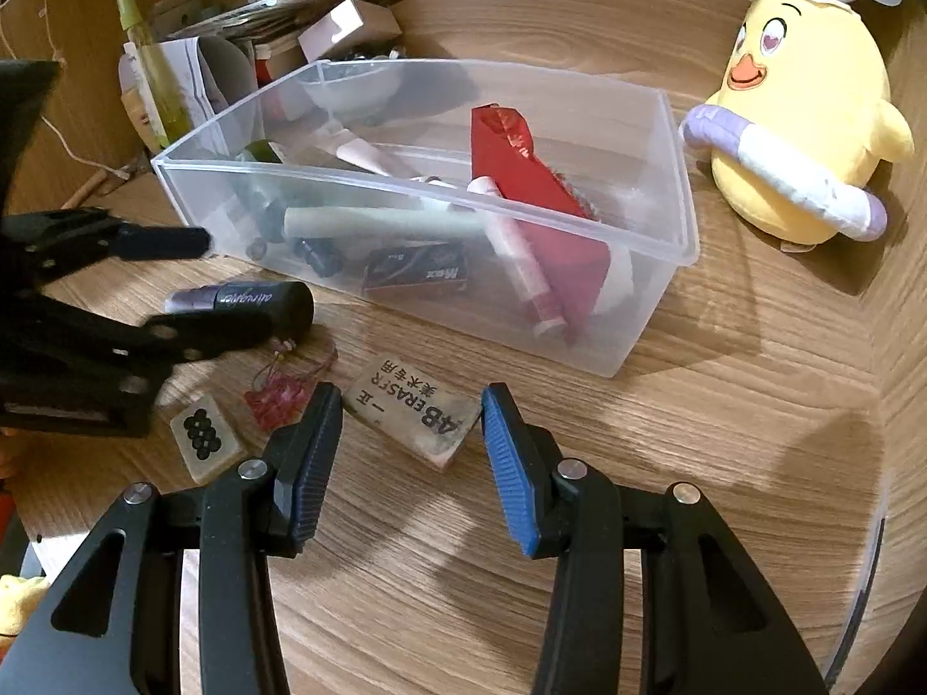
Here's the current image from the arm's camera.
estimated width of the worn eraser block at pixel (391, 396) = 2.3 cm
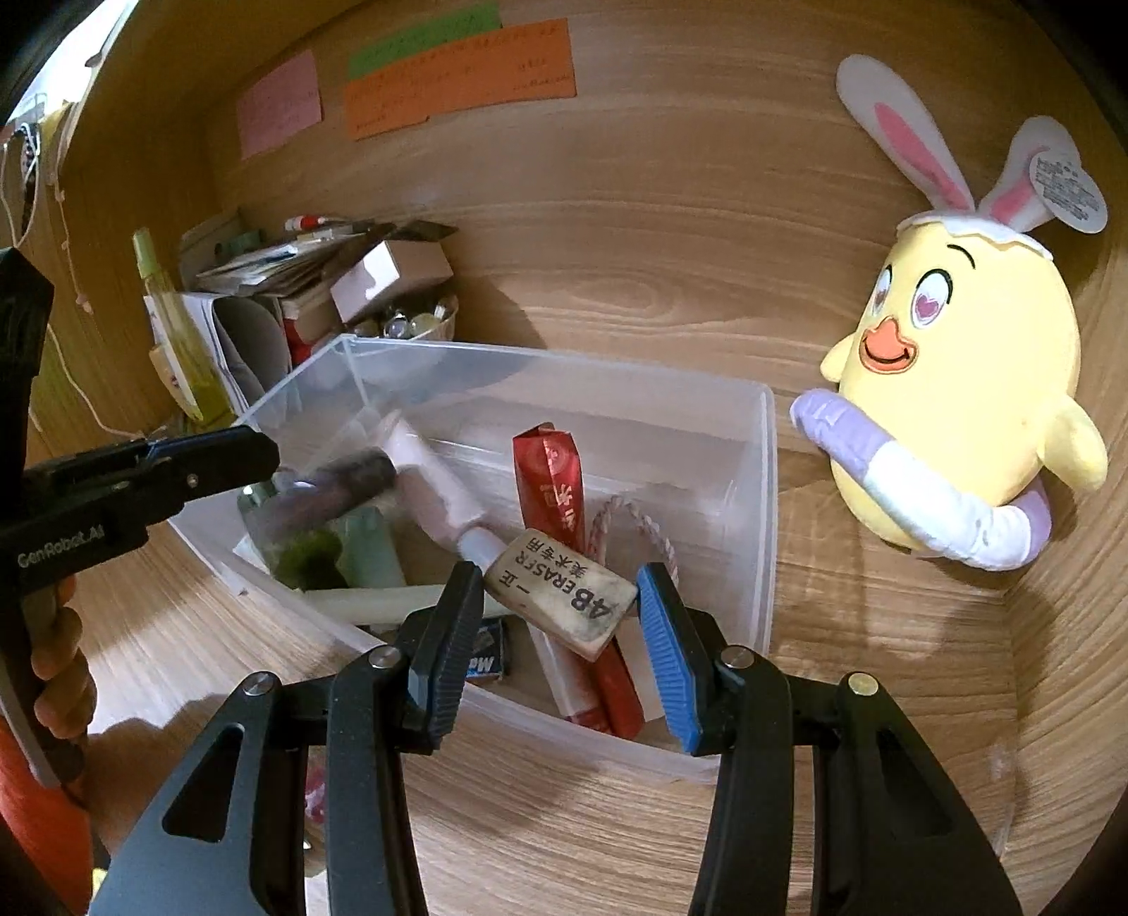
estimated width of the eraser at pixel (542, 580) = 2.4 cm
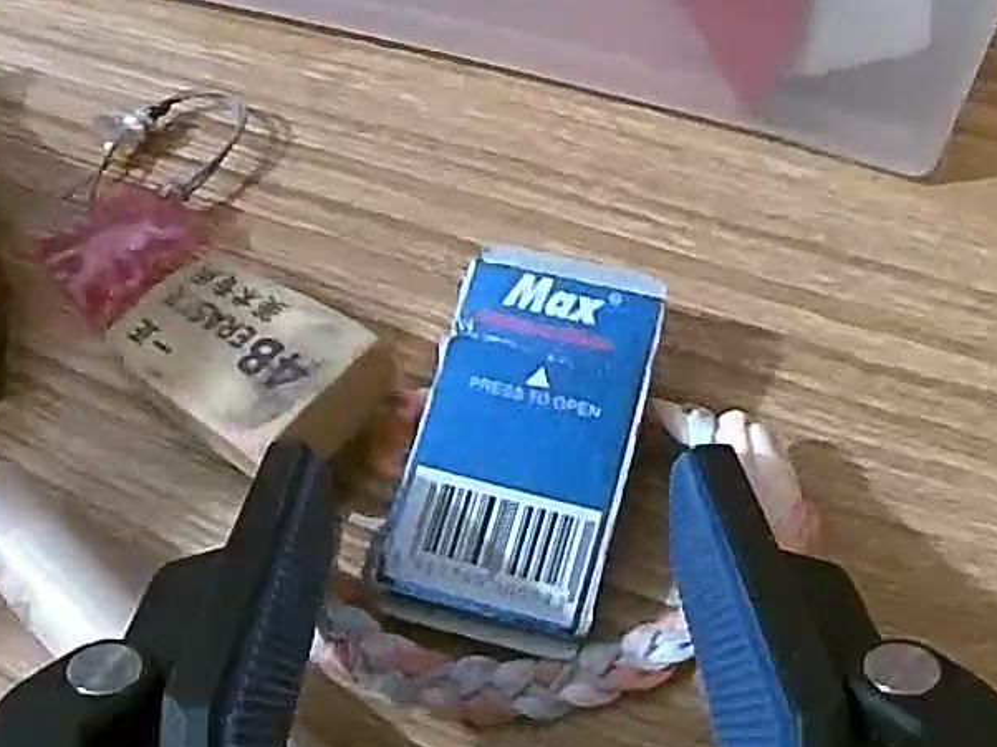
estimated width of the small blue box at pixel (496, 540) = 2.6 cm
